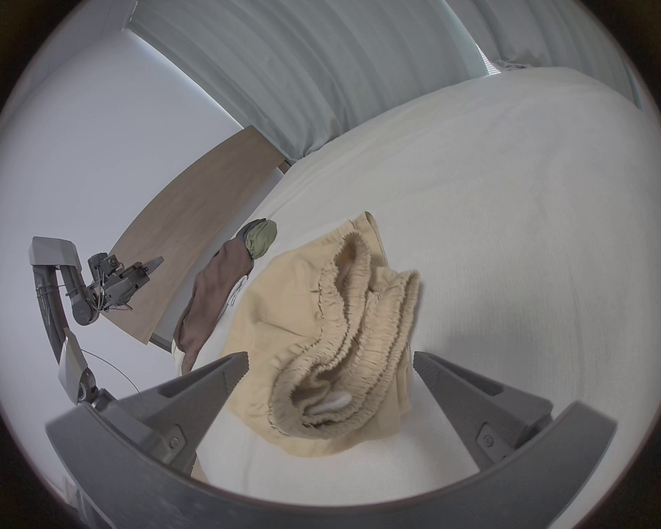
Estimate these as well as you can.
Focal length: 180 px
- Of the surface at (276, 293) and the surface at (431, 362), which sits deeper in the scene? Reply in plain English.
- The surface at (276, 293) is the farther one.
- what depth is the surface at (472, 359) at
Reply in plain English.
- Roughly 87 millimetres.
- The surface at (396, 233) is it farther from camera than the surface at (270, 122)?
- nope
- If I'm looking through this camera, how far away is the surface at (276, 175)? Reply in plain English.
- That's 1231 millimetres.
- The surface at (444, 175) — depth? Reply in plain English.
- 198 millimetres or so.
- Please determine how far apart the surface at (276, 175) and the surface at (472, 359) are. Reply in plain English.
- ~1449 millimetres
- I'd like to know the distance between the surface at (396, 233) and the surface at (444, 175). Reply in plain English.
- Somewhere around 114 millimetres.
